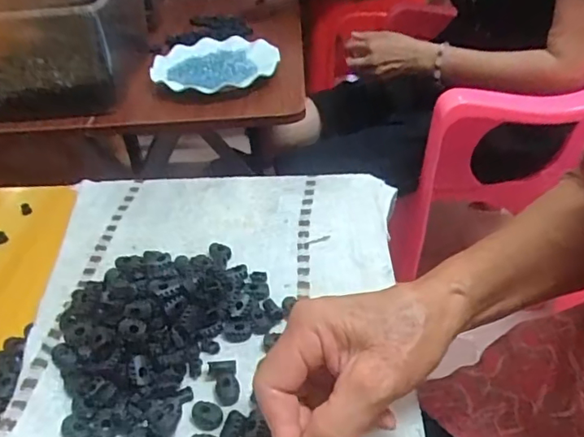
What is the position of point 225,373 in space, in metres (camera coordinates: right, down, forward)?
(-0.049, 0.115, 0.385)

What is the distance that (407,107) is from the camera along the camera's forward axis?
871 millimetres

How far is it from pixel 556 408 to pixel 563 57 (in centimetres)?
58.6

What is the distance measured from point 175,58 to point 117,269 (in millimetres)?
417

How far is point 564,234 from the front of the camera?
0.345m

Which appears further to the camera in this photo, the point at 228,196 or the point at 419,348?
the point at 228,196

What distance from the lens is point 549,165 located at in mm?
902

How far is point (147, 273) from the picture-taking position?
1.475ft

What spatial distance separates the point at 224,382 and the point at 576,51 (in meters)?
0.702

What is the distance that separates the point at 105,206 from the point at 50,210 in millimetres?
72

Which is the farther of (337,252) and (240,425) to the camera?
(337,252)

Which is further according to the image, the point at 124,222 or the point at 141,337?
the point at 124,222

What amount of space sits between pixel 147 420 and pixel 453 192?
2.146 ft

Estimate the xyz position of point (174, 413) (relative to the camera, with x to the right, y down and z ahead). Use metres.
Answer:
(-0.082, 0.136, 0.359)

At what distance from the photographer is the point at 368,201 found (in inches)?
21.99

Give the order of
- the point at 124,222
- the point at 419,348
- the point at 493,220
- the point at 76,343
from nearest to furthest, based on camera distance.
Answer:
the point at 419,348 → the point at 76,343 → the point at 124,222 → the point at 493,220

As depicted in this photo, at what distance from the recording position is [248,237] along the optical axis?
51.6 cm

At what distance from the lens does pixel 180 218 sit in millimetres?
553

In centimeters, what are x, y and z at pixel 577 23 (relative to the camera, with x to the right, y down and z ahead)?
(40.8, -27.9, 73.9)

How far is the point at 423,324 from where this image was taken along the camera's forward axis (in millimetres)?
272

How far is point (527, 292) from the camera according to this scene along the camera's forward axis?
335 millimetres

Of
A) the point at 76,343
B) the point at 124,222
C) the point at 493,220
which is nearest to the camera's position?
the point at 76,343

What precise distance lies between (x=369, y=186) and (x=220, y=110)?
9.02 inches
